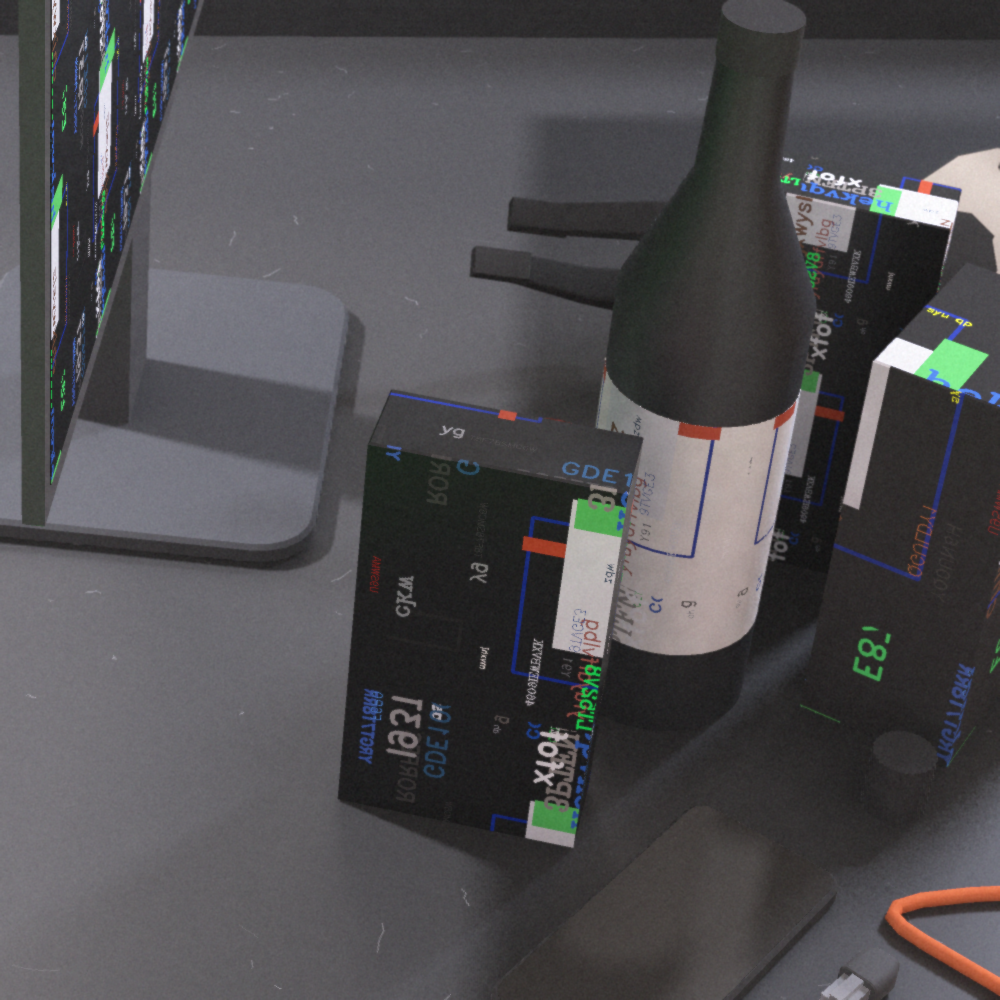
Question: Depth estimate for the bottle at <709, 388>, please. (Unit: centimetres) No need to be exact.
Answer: 100 cm

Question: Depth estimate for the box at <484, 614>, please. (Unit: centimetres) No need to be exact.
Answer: 97 cm

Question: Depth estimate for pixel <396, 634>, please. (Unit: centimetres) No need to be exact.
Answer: 99 cm

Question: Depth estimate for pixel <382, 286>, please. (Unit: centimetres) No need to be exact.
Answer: 135 cm

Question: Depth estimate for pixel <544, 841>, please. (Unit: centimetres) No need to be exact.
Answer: 103 cm

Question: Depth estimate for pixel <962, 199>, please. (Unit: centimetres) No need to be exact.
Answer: 126 cm

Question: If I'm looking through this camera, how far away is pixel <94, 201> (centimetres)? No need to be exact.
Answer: 95 cm

